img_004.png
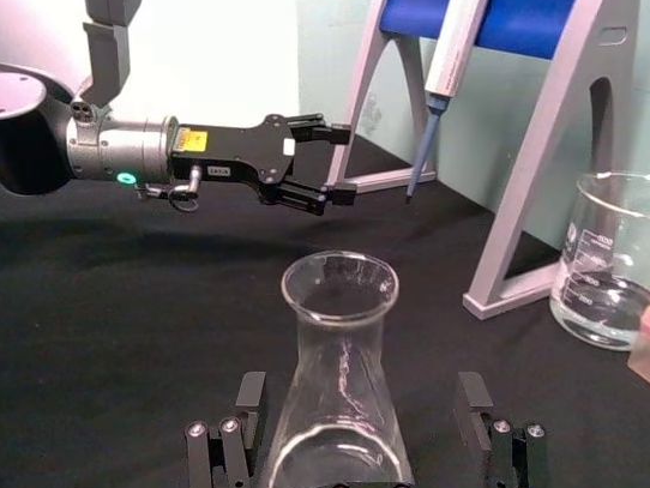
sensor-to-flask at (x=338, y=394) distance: 18 cm.
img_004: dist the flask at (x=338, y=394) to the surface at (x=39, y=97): 32 cm.
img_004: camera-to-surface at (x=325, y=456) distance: 19 cm.
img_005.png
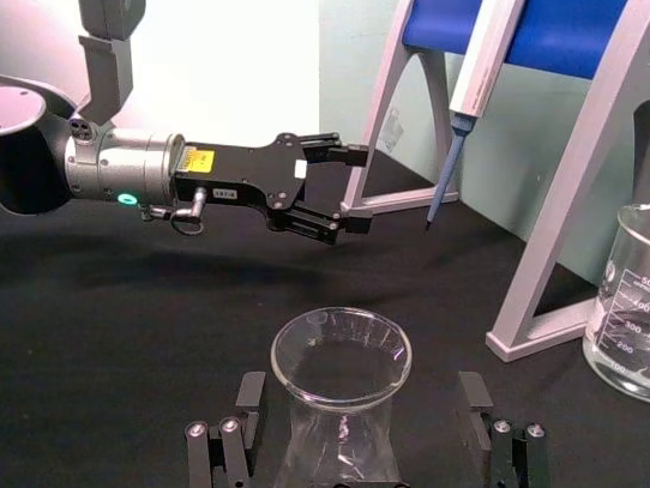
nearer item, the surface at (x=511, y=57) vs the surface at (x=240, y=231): The surface at (x=511, y=57).
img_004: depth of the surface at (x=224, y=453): 13 cm.
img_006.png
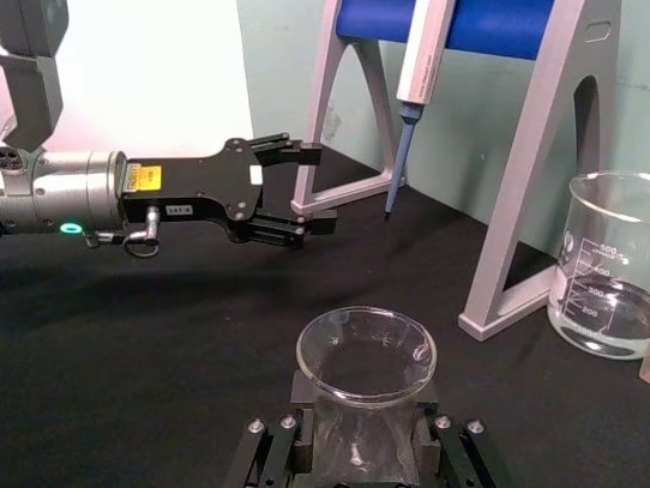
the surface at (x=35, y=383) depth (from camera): 35 cm.
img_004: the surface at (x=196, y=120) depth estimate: 108 cm.
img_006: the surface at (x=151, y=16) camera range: 92 cm.
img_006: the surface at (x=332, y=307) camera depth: 41 cm.
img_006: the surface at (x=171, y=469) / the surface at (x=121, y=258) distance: 28 cm.
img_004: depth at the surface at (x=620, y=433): 29 cm.
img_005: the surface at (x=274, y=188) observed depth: 35 cm.
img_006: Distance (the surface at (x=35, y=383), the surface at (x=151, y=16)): 80 cm.
